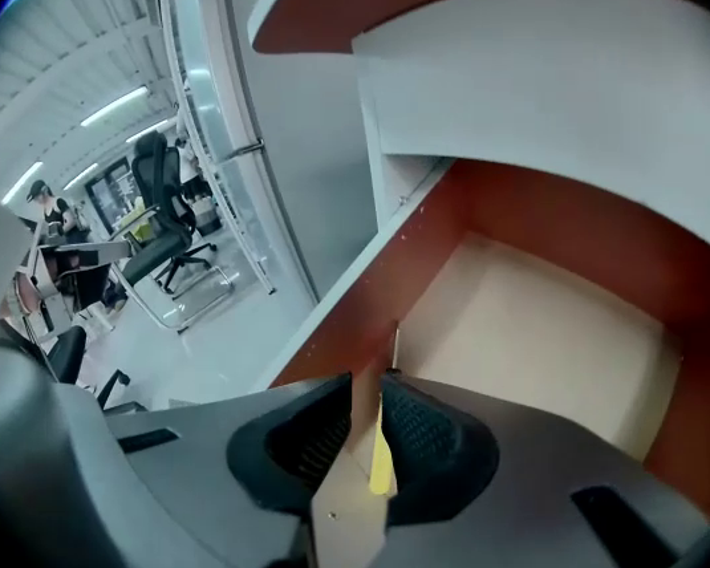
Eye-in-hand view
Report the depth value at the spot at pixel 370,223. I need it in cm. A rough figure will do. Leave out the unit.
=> 59
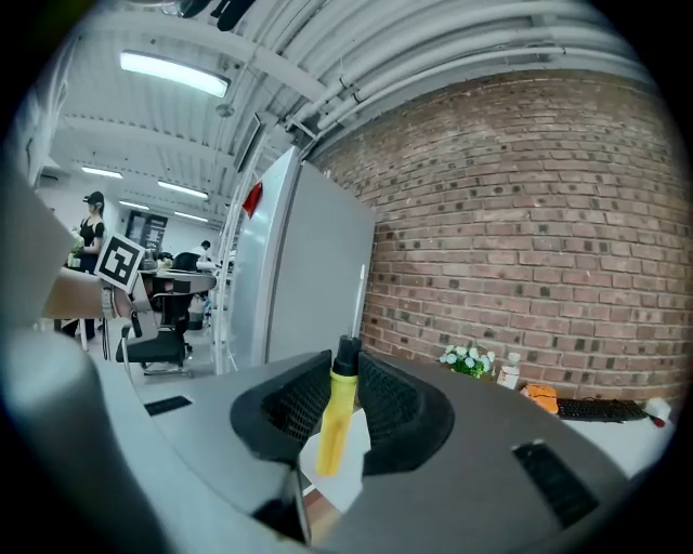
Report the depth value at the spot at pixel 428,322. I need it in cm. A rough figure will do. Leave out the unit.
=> 66
